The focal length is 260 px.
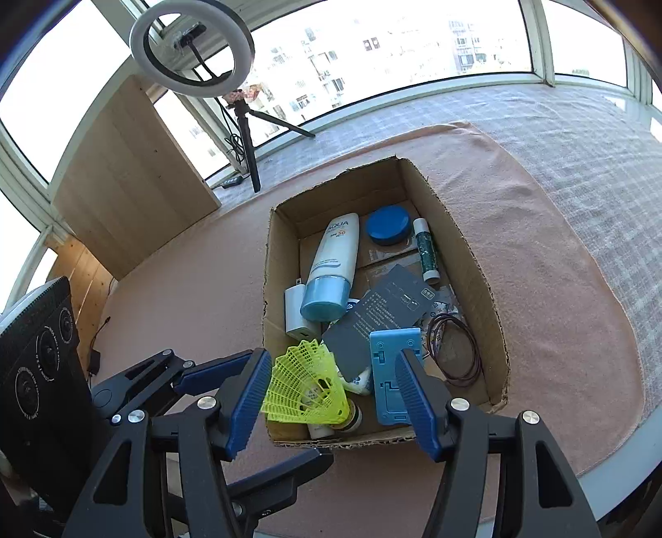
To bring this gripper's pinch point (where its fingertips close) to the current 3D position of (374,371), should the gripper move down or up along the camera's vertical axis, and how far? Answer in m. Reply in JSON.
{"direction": "down", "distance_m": 0.024}

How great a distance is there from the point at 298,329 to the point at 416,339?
0.350 feet

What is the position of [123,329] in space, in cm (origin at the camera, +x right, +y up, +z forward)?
(-53.3, -10.6, 48.4)

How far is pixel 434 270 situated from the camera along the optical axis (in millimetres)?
220

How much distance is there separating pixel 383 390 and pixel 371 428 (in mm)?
43

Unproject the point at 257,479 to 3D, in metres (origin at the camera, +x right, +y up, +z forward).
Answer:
(-0.029, -0.074, 0.076)

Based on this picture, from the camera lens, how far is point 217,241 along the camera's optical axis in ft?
1.461

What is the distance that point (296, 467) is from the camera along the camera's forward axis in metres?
0.083

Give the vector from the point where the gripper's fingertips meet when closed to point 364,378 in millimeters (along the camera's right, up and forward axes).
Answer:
(22, -30, 49)

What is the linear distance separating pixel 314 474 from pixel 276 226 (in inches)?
10.07

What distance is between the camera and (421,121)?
396 mm

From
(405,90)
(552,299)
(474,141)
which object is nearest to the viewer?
(552,299)

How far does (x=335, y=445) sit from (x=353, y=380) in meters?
0.052

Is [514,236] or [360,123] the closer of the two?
[514,236]

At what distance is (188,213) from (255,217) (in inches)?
9.48

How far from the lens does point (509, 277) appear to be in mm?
201

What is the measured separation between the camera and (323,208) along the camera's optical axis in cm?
30.2

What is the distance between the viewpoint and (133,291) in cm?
55.6

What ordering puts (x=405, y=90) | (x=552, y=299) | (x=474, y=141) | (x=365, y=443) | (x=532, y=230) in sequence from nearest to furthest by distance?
(x=365, y=443)
(x=552, y=299)
(x=532, y=230)
(x=474, y=141)
(x=405, y=90)

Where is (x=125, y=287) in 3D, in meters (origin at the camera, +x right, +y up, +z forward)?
(-0.644, 0.002, 0.607)

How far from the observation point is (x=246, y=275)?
353mm

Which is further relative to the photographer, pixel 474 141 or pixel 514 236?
pixel 474 141

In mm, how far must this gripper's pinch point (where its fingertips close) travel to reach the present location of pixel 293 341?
114

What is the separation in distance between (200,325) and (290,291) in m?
0.193

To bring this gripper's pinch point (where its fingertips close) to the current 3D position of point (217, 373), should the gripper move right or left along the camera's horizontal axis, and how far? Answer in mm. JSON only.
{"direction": "left", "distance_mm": 72}

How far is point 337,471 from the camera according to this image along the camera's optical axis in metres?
0.181
